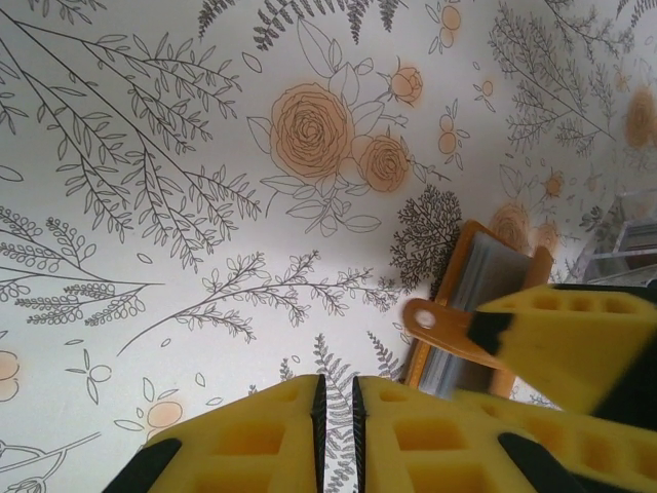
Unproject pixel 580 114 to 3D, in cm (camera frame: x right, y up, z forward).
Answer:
(16.9, 9.0, 26.9)

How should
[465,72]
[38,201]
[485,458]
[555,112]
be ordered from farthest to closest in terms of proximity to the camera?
[555,112] > [465,72] > [38,201] > [485,458]

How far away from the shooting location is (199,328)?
0.521 ft

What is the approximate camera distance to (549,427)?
0.108 m

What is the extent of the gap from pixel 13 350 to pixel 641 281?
343 mm

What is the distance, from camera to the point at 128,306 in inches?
5.68

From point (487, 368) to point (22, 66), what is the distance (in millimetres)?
246

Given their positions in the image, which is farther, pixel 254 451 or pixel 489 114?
pixel 489 114

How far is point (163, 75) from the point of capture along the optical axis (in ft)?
0.455

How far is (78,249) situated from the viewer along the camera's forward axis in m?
0.134

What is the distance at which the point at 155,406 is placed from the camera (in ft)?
0.507

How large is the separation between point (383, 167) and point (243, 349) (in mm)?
105

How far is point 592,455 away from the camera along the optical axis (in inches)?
4.01

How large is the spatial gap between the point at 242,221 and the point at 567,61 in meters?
0.234

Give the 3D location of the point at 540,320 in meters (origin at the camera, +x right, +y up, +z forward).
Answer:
(0.080, -0.028, 0.152)

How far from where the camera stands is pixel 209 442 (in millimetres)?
63

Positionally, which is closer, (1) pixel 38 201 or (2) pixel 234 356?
(1) pixel 38 201
